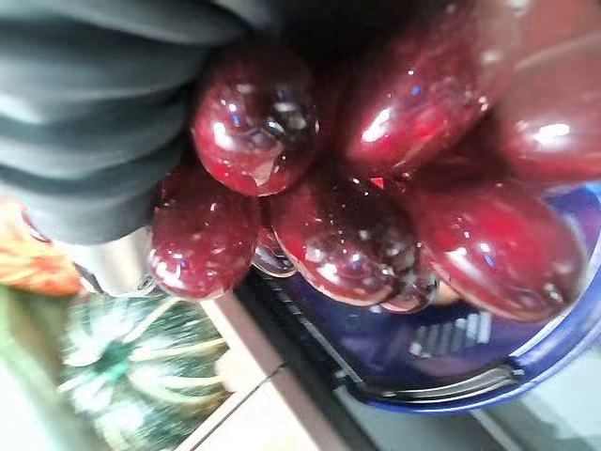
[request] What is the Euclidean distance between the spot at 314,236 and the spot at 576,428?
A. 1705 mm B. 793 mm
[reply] B
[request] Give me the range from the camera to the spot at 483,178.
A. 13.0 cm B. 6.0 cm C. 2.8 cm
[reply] B
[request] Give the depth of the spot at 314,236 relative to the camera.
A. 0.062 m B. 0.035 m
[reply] A
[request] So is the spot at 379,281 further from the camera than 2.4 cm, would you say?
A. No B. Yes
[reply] B
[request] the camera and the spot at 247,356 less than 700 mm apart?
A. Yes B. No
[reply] A
